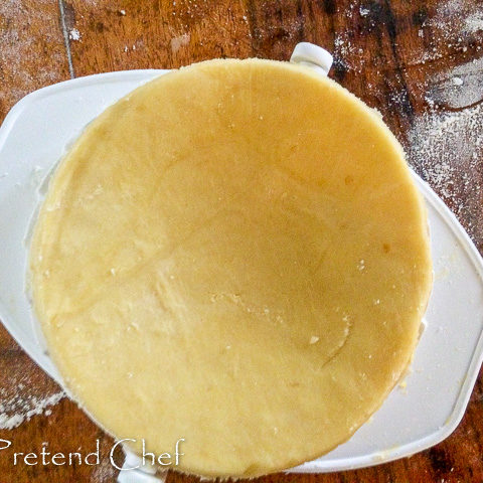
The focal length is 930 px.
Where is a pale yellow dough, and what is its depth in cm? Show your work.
Location: (232, 265)
Opposite edges: (196, 473), (269, 62)
Size in pixels = √((269 − 196)² + (473 − 62)²) = 417 px
Real size ≈ 12.5 cm
Depth = focal length × real size ÷ size in pixels = 930 × 12.5 ÷ 417 = 27.9 cm
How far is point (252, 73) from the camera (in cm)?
27.9
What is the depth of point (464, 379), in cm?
33.7
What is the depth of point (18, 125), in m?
0.323
